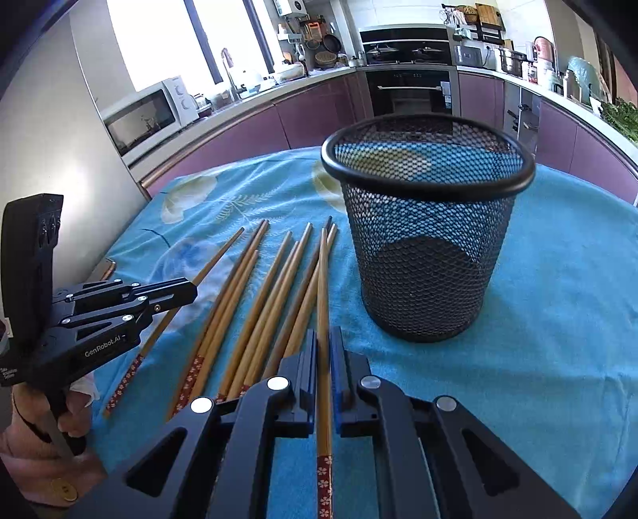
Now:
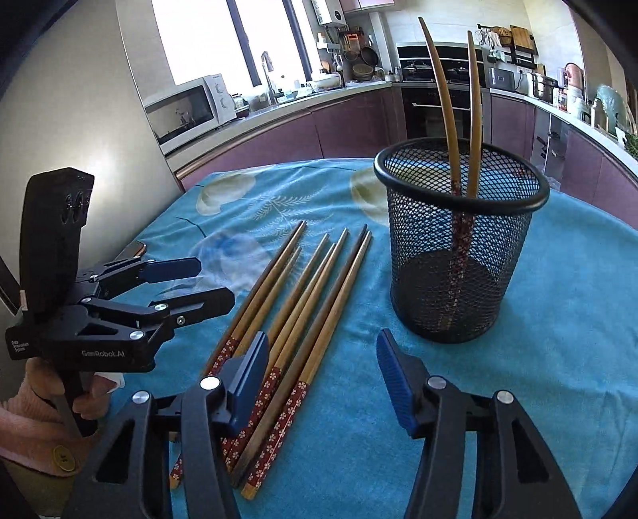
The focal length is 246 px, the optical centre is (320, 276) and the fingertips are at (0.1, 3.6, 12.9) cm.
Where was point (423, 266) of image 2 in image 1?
[390, 260]
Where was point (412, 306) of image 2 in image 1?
[384, 305]
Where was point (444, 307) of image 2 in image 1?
[420, 304]
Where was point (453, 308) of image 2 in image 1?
[430, 304]
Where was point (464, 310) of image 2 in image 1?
[443, 304]
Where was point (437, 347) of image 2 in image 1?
[417, 348]
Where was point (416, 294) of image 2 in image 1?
[386, 291]
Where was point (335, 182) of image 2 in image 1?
[297, 174]
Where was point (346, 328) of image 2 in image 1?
[316, 335]
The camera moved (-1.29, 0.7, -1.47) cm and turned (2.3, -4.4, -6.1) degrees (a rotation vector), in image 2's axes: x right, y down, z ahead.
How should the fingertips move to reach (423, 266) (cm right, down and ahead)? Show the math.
Match in image 1: (390, 260)
Lens distortion: too large to triangulate
Depth by eye ≈ 10.9 cm
Right of the camera ≈ 4.9 cm
Down from the camera ≈ -0.5 cm
From the fingertips = (right, down, depth) - fingertips = (4.9, -0.5, 10.9) - (0.1, 3.6, 12.9) = (4.8, -4.1, -2.0) cm
Between the fingers? no
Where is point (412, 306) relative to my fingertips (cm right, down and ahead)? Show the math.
Match in image 1: (384, 305)
Lens distortion: small
Without the rotation = (384, 305) rotated by (-2.3, 4.4, 6.1) degrees = (401, 324)
Parallax in y = 324 - 306 = 18 px
Pixels from centre = 324 - 276 = 48 px
Depth = (focal length * move down - pixels from centre * move ahead) / parallax = (246 * 0.7 - 48 * (-1.47)) / 18 = (172.2 - (-70.56)) / 18 = 242.76 / 18 = 13.5 cm
Right of the camera ≈ 5.4 cm
Down from the camera ≈ 1.7 cm
From the fingertips = (right, down, depth) - fingertips = (5.4, 1.7, 13.5) - (0.1, 3.6, 12.9) = (5.3, -1.9, 0.6) cm
Between the fingers? no
